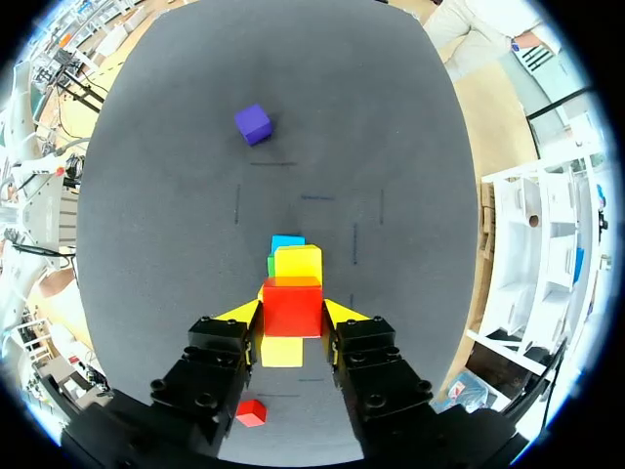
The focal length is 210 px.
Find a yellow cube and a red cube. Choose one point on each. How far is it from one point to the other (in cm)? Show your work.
Yellow cube: pixel (296, 261), depth ≈ 13.1 cm
Red cube: pixel (291, 298), depth ≈ 9.7 cm
Gap across the image ≈ 1.3 cm
Depth gap = 13.1 - 9.7 = 3.4 cm
Straight-line distance = sqrt(gap across the image^2 + depth gap^2) = sqrt(1.3^2 + 3.4^2) = 3.6 cm
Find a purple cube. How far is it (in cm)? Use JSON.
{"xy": [252, 121], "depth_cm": 19.1}
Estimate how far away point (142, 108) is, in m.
0.21
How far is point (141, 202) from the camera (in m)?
0.21
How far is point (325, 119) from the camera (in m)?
0.22
